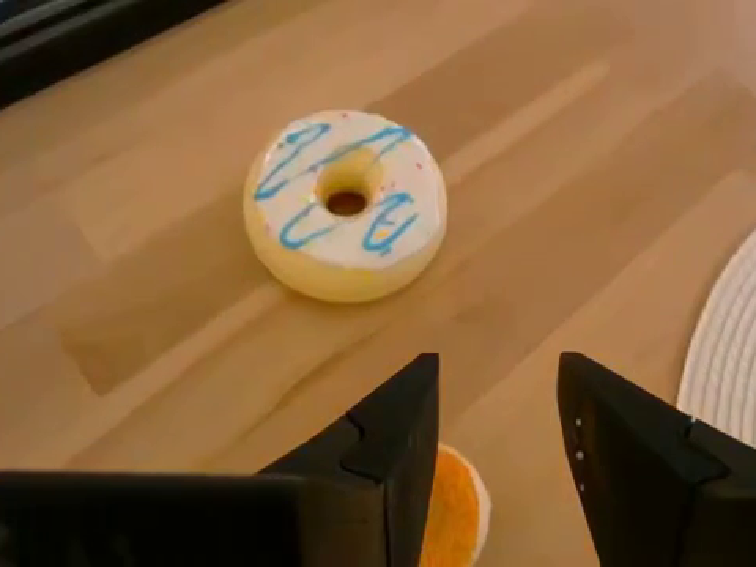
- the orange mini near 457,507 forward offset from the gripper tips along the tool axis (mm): 41
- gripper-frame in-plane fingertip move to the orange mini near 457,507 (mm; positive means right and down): (-3, 75)
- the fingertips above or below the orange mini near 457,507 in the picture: above
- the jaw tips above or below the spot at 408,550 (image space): above
